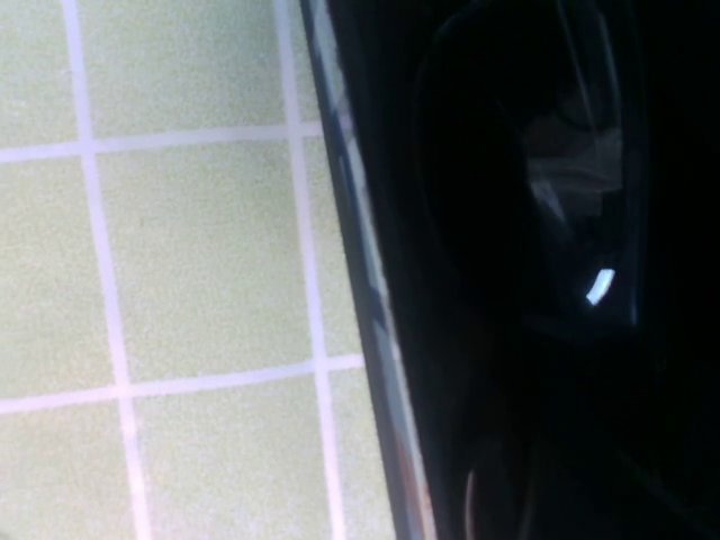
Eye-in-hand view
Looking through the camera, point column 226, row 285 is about 5.3 in away.
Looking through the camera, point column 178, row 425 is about 5.4 in away.
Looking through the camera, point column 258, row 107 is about 5.2 in away.
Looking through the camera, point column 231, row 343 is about 5.3 in away.
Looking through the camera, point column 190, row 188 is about 5.2 in away.
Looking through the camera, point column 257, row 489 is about 5.5 in away.
